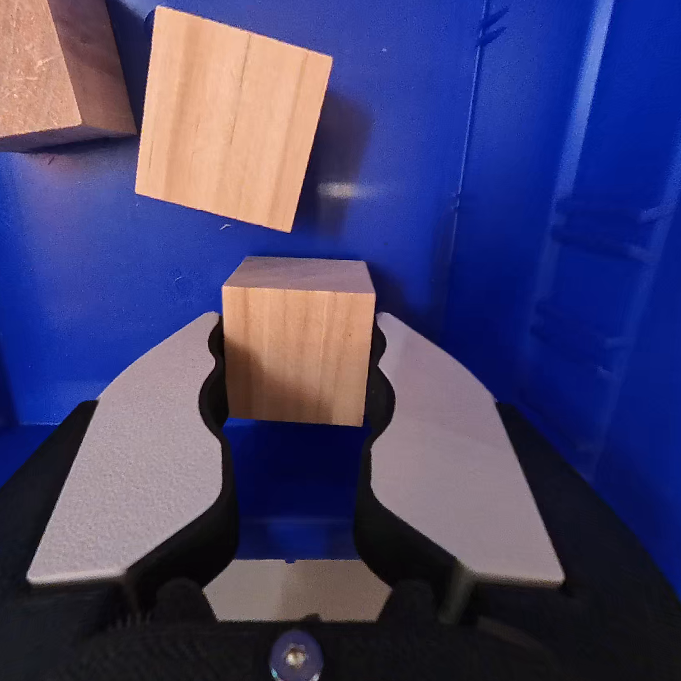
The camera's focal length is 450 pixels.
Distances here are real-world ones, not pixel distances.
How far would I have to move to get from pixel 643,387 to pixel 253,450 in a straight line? The distance is about 11.7cm.
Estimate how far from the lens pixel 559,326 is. I'd say 10.7cm.
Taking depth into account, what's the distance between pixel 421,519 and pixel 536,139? Approximately 9.2cm.
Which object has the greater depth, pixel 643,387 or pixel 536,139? Probably pixel 536,139.
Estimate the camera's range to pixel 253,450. About 16.0cm from the camera.
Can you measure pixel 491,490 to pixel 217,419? Just about 6.0cm.
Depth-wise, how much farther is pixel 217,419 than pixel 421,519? 3.3cm.
